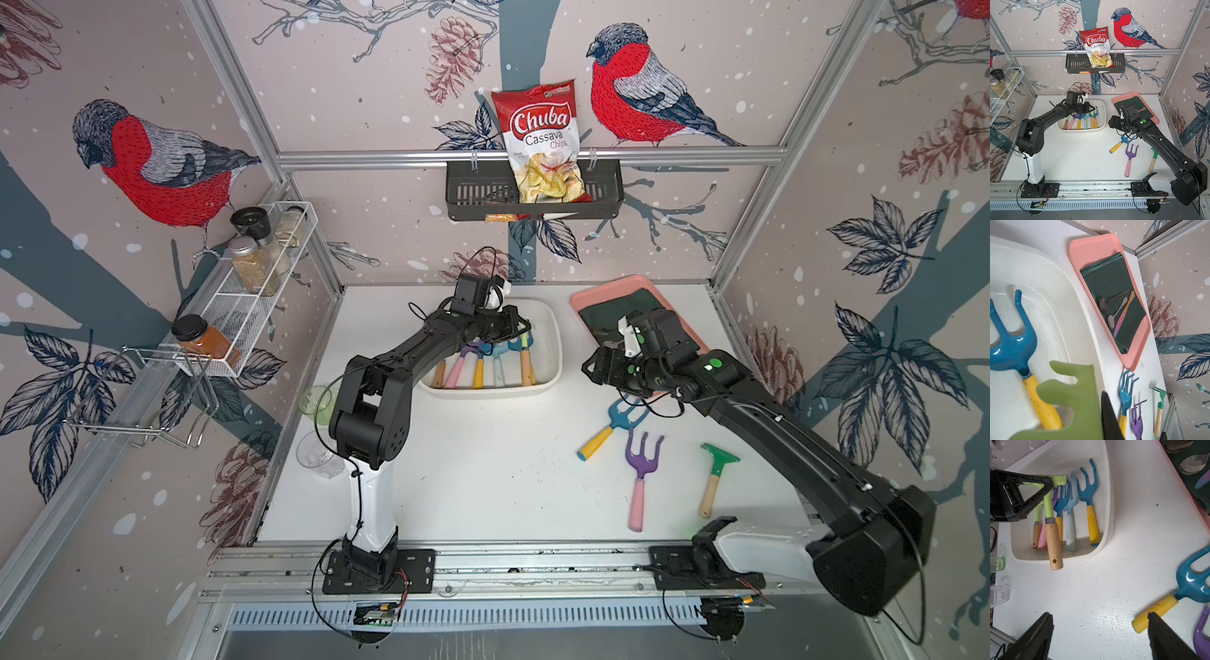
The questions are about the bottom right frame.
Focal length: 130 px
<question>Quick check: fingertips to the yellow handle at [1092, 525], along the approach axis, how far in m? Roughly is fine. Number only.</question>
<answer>0.25</answer>
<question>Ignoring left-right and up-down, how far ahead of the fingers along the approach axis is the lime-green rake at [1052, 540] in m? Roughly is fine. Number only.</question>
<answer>0.15</answer>
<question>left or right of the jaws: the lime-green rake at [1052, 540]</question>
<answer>left</answer>
